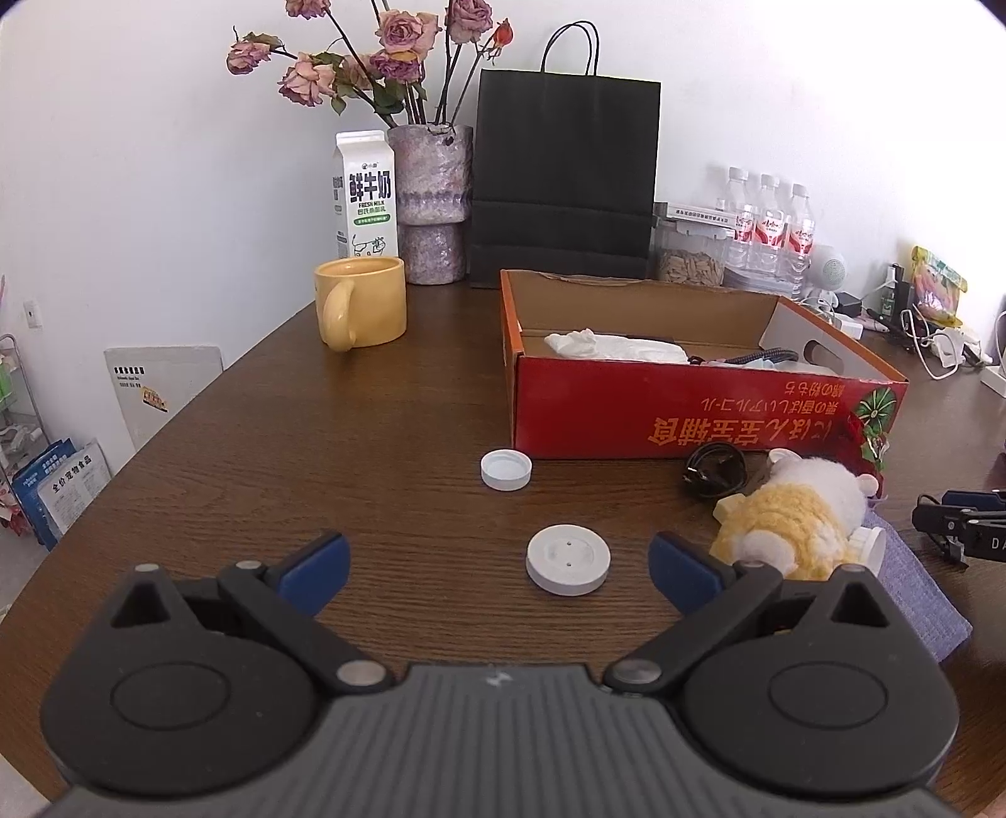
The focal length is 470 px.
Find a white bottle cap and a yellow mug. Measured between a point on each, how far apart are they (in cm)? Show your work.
White bottle cap: pixel (505, 471), depth ≈ 27.2 cm
Yellow mug: pixel (360, 302), depth ≈ 42.6 cm
Difference in the image plane ≈ 19.7 cm
Depth difference = 42.6 - 27.2 = 15.4 cm
Distance = √(difference in the image plane² + depth difference²) = √(19.7² + 15.4²) = 25.0 cm
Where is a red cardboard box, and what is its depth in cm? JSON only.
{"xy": [693, 409], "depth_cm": 27.6}
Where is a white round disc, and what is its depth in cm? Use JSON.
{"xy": [568, 560], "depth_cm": 21.2}
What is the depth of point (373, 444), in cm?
30.8
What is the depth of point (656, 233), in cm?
62.1
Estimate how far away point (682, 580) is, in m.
0.111
